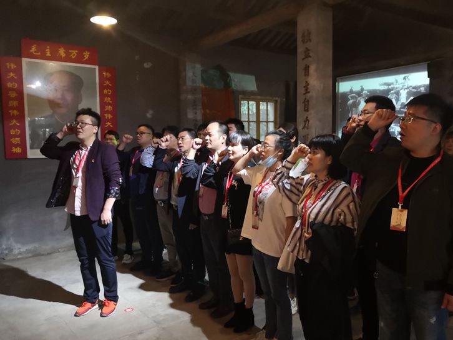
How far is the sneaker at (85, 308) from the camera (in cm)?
358.5
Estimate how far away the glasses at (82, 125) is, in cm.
345.0
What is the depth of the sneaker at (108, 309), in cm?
362.1
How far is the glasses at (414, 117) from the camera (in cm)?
183.0
